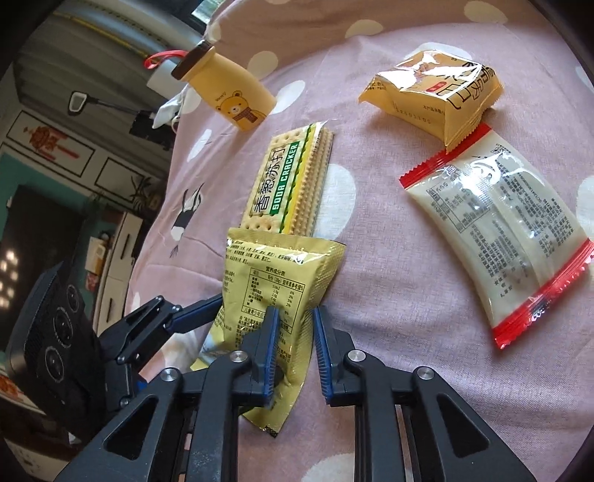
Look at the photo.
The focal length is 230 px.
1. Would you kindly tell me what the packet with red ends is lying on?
It is lying on a pinkish-purple cloth with pale spots.
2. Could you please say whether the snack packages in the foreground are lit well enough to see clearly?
Yes, they are clearly lit.
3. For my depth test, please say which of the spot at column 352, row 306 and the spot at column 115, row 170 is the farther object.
The spot at column 115, row 170.
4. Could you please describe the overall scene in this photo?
Several packaged snacks and a bottle with a bear picture are laid out on a pinkish-purple cloth with pale spots. Black gripper jaws reach in from the bottom edge, close to a gold packet. A room with framed pictures on the wall and a cabinet is visible at the left.
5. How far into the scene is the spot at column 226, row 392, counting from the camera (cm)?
6.0 centimeters.
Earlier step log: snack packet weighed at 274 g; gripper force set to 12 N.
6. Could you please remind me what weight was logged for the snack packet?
274 g
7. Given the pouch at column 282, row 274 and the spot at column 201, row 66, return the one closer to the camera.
The pouch at column 282, row 274.
